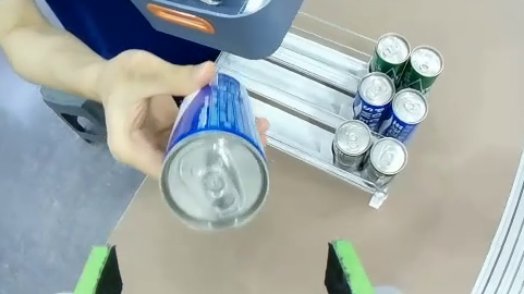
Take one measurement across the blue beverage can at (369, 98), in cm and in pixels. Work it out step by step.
Real span ≈ 4.7 cm
Opposite edges: (356, 93), (388, 105)
Apparent span = √((388 − 356)² + (105 − 93)²) = 34 px
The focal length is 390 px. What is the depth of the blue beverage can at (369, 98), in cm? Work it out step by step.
Distance from the camera = focal length × real span / apparent span = 390 × 4.7 / 34 = 53.9 cm
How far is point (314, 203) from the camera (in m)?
0.623
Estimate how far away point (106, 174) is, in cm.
170.9
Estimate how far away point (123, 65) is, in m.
0.317
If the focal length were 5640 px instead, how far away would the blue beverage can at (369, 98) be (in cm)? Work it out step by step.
Distance from the camera = focal length × real span / apparent span = 5640 × 4.7 / 34 = 779.6 cm
